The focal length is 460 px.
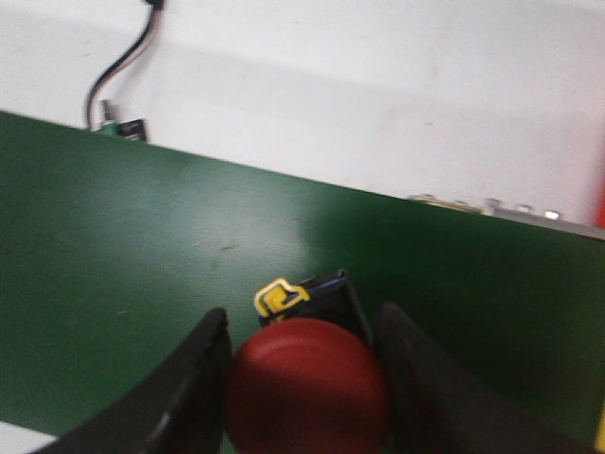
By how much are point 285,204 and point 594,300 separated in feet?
0.48

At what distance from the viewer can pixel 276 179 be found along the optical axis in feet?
0.74

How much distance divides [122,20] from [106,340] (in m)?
0.21

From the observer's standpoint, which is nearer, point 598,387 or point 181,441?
point 181,441

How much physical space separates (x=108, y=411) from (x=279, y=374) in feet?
0.11

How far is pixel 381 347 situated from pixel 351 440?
0.067 ft

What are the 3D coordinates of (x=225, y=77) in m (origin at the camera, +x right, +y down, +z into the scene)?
(-0.048, -0.090, 0.301)

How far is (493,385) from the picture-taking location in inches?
8.43

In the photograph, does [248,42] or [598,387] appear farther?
[248,42]

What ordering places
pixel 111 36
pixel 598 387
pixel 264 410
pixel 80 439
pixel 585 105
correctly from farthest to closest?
pixel 111 36
pixel 585 105
pixel 598 387
pixel 264 410
pixel 80 439

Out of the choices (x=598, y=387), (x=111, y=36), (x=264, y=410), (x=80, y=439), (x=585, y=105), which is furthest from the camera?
(x=111, y=36)

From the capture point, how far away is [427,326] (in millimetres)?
217

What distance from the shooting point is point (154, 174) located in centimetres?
23.0

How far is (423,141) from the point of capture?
0.29m

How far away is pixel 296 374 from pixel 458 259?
14.4 cm

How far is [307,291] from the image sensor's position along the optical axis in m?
0.11

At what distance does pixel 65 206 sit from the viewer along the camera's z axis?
23.2cm

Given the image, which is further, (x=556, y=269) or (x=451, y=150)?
(x=451, y=150)

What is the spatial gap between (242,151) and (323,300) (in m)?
0.20

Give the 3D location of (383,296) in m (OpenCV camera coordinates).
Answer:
(0.039, 0.038, 0.219)

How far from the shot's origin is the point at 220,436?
0.10 meters

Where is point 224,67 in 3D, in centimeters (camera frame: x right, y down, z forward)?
(-4.9, -9.6, 30.2)

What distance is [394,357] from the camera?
3.72 inches
